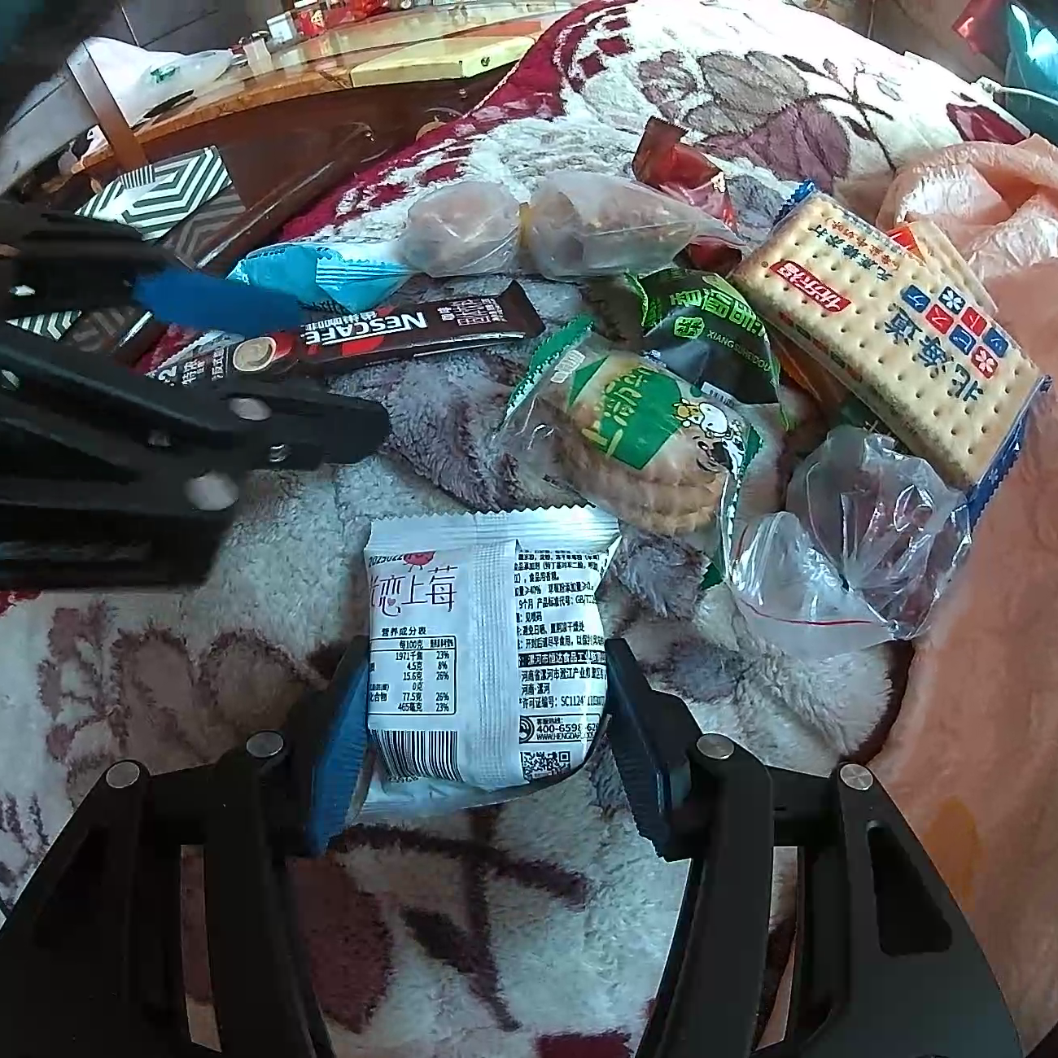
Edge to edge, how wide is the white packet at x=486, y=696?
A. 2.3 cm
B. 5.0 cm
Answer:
B
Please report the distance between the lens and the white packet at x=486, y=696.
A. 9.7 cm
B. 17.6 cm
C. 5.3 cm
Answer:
A
